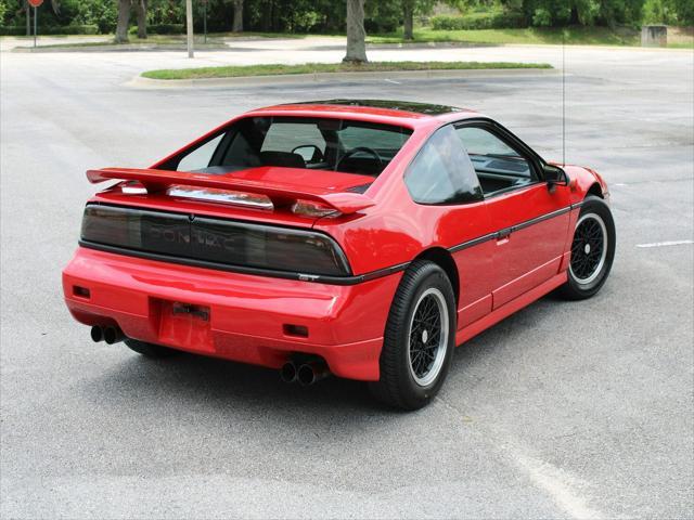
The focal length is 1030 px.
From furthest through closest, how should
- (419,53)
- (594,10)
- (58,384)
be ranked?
1. (594,10)
2. (419,53)
3. (58,384)

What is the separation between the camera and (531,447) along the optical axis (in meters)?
4.66

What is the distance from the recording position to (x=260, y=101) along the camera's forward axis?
863 inches

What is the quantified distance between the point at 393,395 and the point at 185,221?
1284 mm

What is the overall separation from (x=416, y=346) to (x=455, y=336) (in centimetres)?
39

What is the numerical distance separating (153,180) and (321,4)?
65.8m

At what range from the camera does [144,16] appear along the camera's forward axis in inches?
2228

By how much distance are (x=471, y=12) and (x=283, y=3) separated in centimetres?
1722

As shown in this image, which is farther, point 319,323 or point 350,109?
point 350,109

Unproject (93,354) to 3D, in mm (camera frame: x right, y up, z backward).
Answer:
(-1464, -549, -5977)

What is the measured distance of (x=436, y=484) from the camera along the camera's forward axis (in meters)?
4.25

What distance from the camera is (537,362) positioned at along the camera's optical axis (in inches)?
233

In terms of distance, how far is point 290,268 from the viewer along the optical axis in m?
4.64

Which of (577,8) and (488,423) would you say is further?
(577,8)

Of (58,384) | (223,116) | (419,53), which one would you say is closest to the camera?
(58,384)

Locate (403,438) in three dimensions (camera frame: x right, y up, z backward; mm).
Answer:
(263, -823, -4766)

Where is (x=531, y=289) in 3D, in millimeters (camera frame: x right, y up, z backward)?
(1135, -183, -6344)

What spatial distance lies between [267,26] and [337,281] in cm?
6678

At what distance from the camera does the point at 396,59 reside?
38.8m

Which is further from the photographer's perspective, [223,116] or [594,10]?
[594,10]

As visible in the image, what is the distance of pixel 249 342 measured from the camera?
15.3 ft

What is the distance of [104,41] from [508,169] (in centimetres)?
5226

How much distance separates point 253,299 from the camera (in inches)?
182
